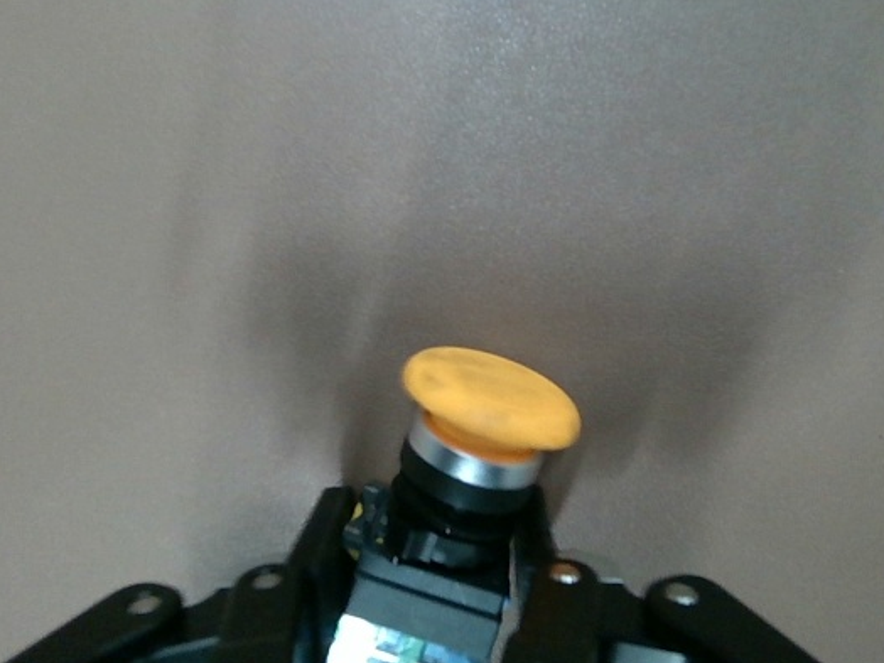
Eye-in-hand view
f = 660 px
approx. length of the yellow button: 3.7 cm
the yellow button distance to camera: 12.7 cm
